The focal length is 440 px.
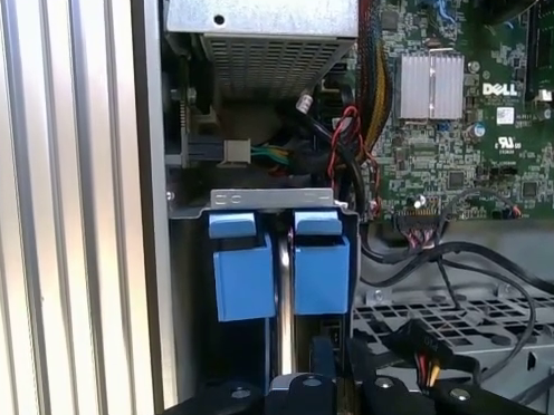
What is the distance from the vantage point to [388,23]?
0.29 m

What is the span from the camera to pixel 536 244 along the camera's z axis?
33.2 centimetres

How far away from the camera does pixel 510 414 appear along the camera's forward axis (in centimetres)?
9.5

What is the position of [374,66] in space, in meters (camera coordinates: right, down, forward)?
(0.051, -0.073, 0.228)

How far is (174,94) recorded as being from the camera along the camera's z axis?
17.0 centimetres

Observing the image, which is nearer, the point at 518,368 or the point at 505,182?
the point at 518,368

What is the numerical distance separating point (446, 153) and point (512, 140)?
0.05 metres

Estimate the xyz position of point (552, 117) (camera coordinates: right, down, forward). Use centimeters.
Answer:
(20.1, -6.6, 31.0)

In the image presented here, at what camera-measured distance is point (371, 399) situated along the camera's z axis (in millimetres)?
105

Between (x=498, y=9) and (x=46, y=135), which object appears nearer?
(x=498, y=9)

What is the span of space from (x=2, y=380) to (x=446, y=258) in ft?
1.09

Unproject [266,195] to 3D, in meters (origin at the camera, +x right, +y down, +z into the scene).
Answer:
(-0.004, -0.004, 0.162)

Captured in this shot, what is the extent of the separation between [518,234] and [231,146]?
24.6cm

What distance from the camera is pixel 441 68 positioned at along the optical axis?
29.3 cm

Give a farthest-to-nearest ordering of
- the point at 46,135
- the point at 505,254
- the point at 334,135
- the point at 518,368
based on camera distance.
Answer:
the point at 505,254, the point at 46,135, the point at 518,368, the point at 334,135

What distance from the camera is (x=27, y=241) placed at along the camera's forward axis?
0.31m

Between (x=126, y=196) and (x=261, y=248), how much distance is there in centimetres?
18.3

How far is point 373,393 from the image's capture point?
0.354 ft

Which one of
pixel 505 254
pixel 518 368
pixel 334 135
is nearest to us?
pixel 334 135

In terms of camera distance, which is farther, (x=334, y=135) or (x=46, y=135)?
(x=46, y=135)

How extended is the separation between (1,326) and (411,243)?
0.29 metres

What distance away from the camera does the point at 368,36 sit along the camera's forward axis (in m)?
0.23

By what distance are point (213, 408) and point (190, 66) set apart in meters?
0.13
